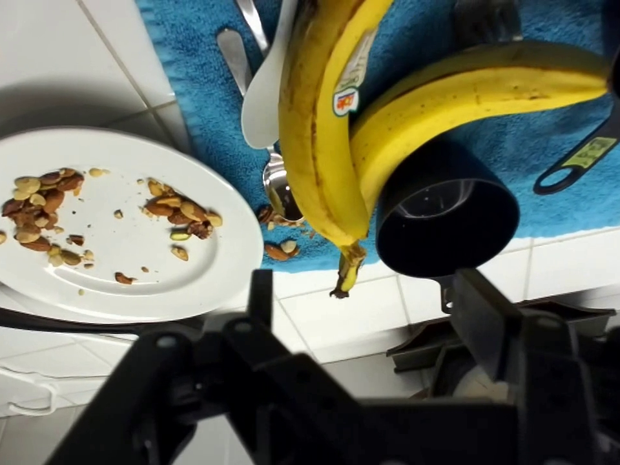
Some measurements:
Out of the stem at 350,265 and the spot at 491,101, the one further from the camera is the stem at 350,265.
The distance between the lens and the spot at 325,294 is 17.2 inches.
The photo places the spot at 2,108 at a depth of 10.3 inches.
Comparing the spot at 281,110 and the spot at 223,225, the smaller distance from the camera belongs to the spot at 281,110.
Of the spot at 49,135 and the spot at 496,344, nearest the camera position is the spot at 496,344.
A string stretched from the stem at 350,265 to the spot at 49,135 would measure 7.2 inches.
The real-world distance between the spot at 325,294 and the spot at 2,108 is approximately 11.4 inches.
